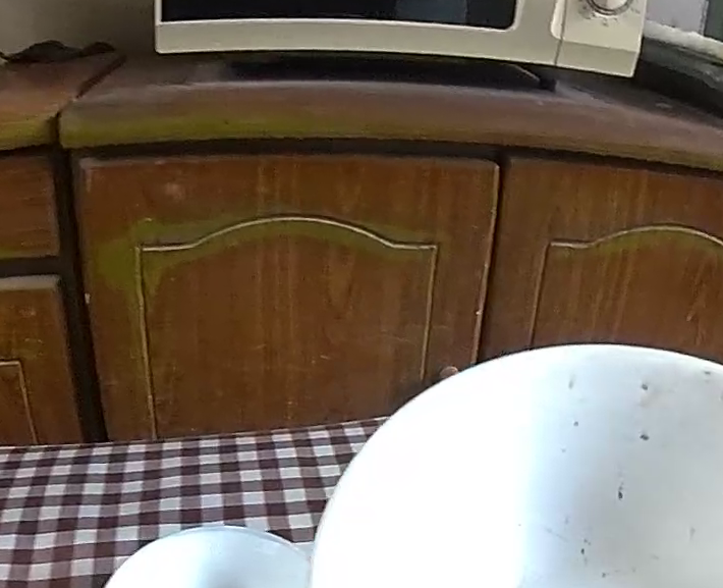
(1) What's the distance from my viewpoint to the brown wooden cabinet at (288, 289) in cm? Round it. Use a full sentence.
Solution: The camera sees the brown wooden cabinet at (288, 289) at a depth of 69 cm.
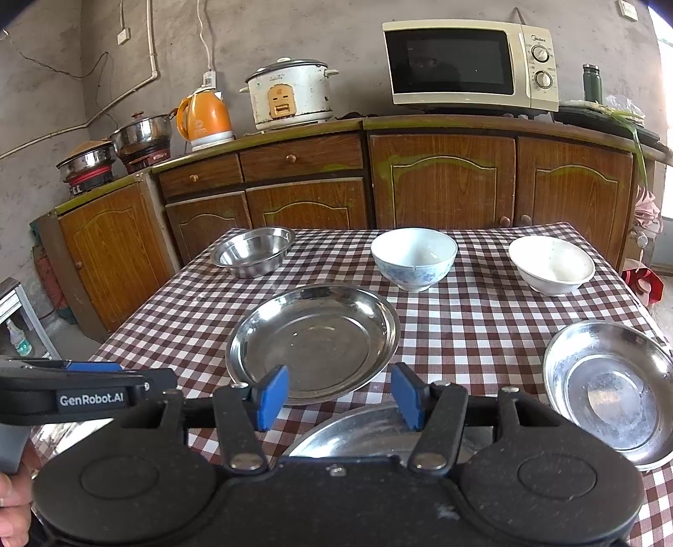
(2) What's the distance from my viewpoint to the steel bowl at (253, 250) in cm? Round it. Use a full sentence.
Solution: The camera sees the steel bowl at (253, 250) at a depth of 61 cm.
